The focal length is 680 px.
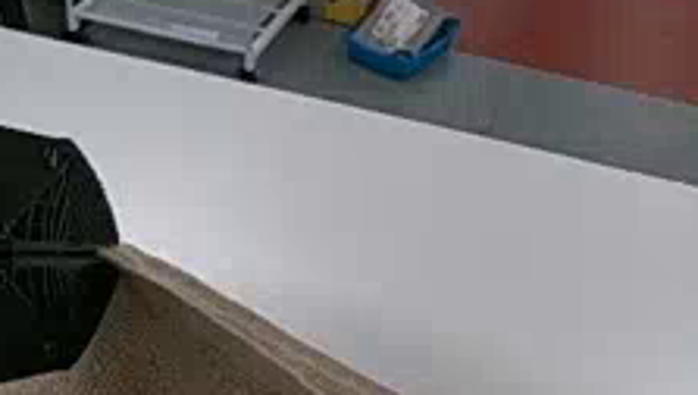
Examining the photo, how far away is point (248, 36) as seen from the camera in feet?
6.260

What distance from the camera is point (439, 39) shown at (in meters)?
1.971

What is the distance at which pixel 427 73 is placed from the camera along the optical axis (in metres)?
1.951

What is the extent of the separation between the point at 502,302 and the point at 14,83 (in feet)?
0.923

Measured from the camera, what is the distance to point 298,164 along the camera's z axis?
335mm

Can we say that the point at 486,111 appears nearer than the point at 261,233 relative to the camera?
No

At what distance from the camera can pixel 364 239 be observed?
0.984 feet

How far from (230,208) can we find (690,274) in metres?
0.207

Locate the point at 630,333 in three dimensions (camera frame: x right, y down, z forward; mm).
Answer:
(114, 55, 270)

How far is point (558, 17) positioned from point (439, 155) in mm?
2122

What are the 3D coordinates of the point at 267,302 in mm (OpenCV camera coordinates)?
(-32, 42, 268)

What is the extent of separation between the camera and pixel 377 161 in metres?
0.341

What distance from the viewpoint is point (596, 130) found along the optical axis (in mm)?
1803

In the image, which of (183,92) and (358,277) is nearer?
(358,277)

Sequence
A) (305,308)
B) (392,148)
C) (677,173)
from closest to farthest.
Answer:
(305,308) < (392,148) < (677,173)

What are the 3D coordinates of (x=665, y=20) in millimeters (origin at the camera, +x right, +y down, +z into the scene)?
(1066, -594, 2340)

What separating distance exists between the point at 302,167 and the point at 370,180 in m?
0.034

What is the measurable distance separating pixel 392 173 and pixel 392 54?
1.601 m

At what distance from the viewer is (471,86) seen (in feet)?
6.295

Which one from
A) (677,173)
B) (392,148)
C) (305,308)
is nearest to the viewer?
(305,308)

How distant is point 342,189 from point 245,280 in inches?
2.83

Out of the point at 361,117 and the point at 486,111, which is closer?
the point at 361,117

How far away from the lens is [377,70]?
1935 mm
